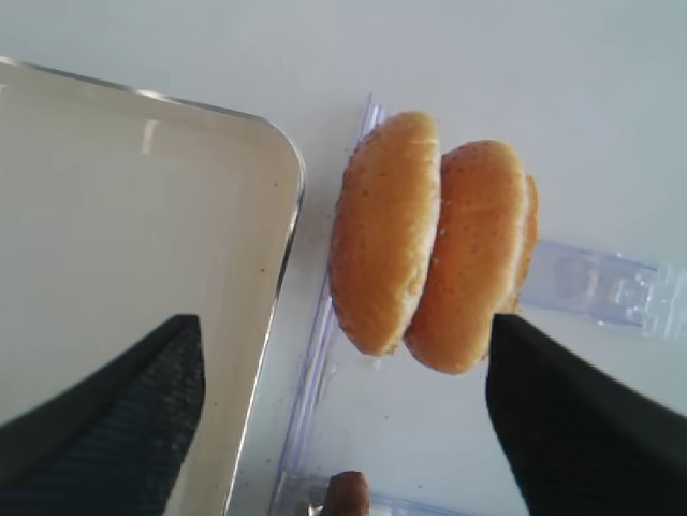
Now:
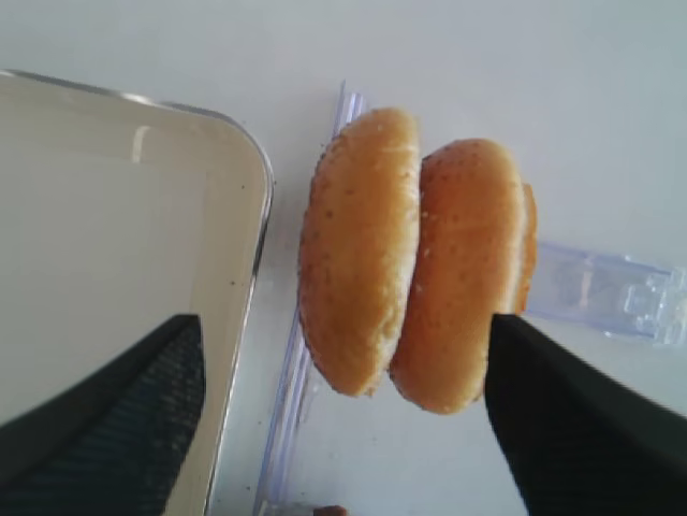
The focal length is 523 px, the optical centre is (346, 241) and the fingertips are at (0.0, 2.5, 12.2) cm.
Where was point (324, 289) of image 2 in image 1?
[358, 253]
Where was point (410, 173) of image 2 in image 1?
[433, 161]
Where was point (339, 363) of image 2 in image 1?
[367, 319]
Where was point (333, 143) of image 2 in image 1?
[365, 140]
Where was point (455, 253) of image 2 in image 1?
[468, 230]
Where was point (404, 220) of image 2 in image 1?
[428, 197]
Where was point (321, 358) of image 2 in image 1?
[350, 316]
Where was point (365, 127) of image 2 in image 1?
[395, 124]
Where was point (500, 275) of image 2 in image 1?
[506, 248]
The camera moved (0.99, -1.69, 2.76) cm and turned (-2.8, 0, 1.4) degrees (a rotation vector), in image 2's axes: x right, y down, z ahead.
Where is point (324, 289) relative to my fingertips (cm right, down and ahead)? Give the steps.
In image 1: (358, 253)
Lens distortion: small
With the camera's turn undone = (358, 253) rotated by (2.8, 0, -1.4) degrees = (358, 227)
Disparity in y = 227 - 289 = -62 px
Pixels from centre = 227 - 241 = -14 px
Depth = (focal length * move down - pixels from centre * move ahead) / disparity = (523 * (-1.69) - (-14) * 2.76) / (-62) = (-883.87 - (-38.64)) / (-62) = -845.23 / (-62) = 13.6 cm
Right of the camera = (x - centre x) * depth / focal length = (324 - 346) * 13.6 / 523 = -0.6 cm
Down from the camera = (y - centre y) * depth / focal length = (289 - 241) * 13.6 / 523 = 1.2 cm
Offset = (right, down, depth) - fingertips = (-0.6, 1.2, 13.6) - (0.0, 2.5, 12.2) = (-0.6, -1.3, 1.4) cm
If I closed now, would that point be between the fingertips? no
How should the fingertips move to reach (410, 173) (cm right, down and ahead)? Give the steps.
In image 1: (433, 161)
Lens distortion: small
With the camera's turn undone = (433, 161) rotated by (2.8, 0, -1.4) degrees = (431, 132)
Disparity in y = 132 - 173 = -41 px
Pixels from centre = 132 - 241 = -109 px
Depth = (focal length * move down - pixels from centre * move ahead) / disparity = (523 * (-1.69) - (-109) * 2.76) / (-41) = (-883.87 - (-300.84)) / (-41) = -583.03 / (-41) = 14.2 cm
Right of the camera = (x - centre x) * depth / focal length = (410 - 346) * 14.2 / 523 = 1.7 cm
Down from the camera = (y - centre y) * depth / focal length = (173 - 241) * 14.2 / 523 = -1.8 cm
Offset = (right, down, depth) - fingertips = (1.7, -1.8, 14.2) - (0.0, 2.5, 12.2) = (1.7, -4.3, 2.0) cm
If I closed now, would that point be between the fingertips? no
